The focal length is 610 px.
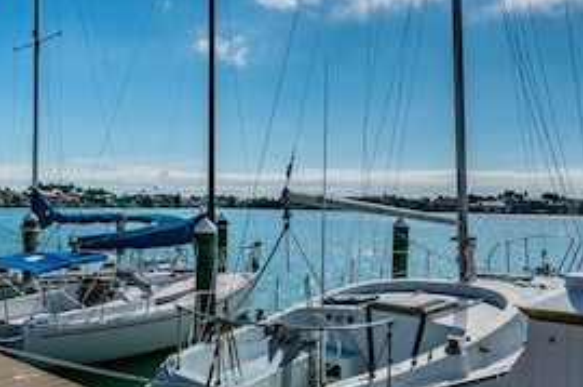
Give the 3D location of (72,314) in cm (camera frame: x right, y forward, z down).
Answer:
(-372, 980, 208)

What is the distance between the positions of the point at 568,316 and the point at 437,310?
5272 mm

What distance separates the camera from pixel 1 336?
30.4ft

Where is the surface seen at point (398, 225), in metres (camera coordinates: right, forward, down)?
(2.40, 16.00, 0.83)

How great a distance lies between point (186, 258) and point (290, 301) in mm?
4626

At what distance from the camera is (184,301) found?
11.7 meters

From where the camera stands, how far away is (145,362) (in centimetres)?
1103

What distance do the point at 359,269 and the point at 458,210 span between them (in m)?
20.8

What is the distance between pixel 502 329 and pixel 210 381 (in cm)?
360

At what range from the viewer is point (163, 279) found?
13315 millimetres

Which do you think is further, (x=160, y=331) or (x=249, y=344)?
(x=160, y=331)

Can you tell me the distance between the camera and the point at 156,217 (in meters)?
16.3

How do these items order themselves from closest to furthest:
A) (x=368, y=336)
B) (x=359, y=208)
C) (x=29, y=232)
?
(x=368, y=336)
(x=359, y=208)
(x=29, y=232)

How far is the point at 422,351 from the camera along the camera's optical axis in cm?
809

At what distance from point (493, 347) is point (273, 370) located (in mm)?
2533

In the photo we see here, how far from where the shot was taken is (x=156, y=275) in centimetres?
1376

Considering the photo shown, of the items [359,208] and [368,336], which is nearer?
[368,336]

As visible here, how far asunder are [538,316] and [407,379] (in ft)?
12.2

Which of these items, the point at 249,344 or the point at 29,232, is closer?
the point at 249,344

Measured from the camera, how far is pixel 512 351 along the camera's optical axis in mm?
7970

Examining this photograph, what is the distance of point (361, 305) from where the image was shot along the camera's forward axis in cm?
799

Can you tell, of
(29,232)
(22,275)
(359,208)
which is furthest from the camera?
(29,232)

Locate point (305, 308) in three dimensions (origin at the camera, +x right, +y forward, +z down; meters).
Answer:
(0.10, 7.58, 1.39)
